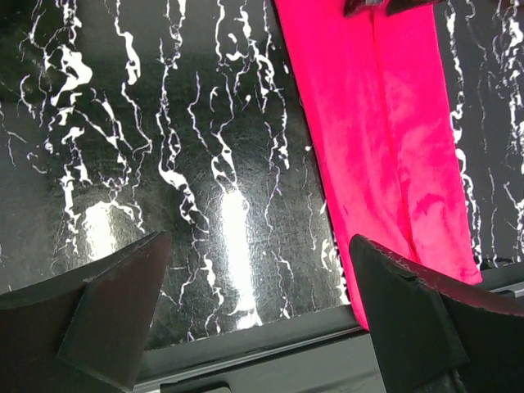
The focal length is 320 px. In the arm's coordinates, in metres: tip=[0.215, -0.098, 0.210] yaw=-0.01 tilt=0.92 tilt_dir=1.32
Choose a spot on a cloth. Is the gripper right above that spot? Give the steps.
Cloth: at (368, 71)
Going straight down, the gripper lands at: (204, 220)
Offset right in the image ≈ 0.198 m
Offset up in the image ≈ 0.184 m
Image right, in the arm's axes = (cos(yaw), sin(yaw)) = (cos(-0.01), sin(-0.01)) = (1.000, -0.010)
Image up, in the arm's axes = (-sin(yaw), cos(yaw)) = (0.010, 1.000)
Move = offset right · image right + offset up · image up = 0.198 · (1.000, -0.010) + 0.184 · (0.010, 1.000) = (0.200, 0.182) m
New position = tip + move = (0.215, -0.098) + (0.200, 0.182) = (0.415, 0.084) m
Distance to move = √(0.200² + 0.182²) = 0.270 m
Lined up (within 0.02 m)? 0.270 ≥ 0.02, so no
